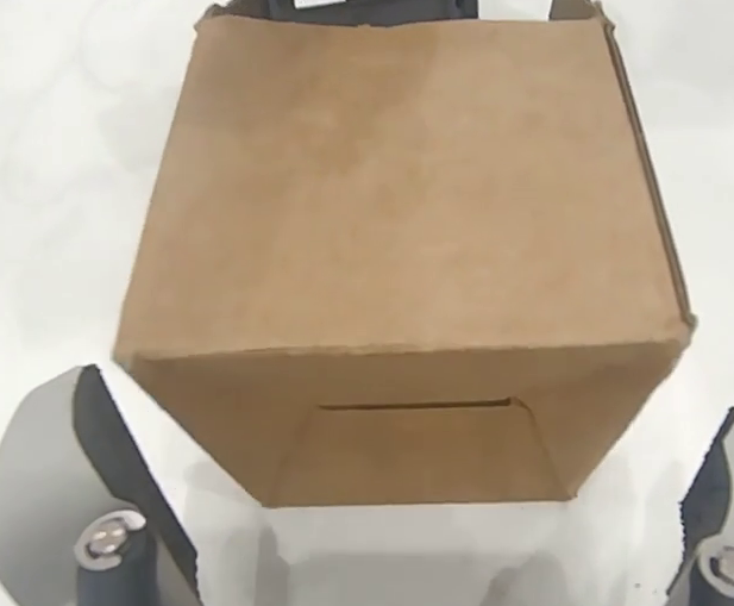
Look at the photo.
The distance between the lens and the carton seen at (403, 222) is 95 millimetres.
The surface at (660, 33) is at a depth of 254 millimetres.
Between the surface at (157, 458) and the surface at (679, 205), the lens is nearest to the surface at (157, 458).
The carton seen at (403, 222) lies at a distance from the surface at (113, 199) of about 159 millimetres.
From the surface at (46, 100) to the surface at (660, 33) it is 264 millimetres.
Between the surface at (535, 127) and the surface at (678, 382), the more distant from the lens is the surface at (678, 382).
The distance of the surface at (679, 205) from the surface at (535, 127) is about 121 millimetres.
